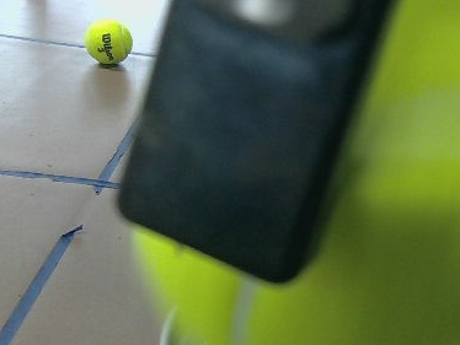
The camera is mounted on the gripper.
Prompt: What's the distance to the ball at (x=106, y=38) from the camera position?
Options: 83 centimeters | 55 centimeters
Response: 83 centimeters

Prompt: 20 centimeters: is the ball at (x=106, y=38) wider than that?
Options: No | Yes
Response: No

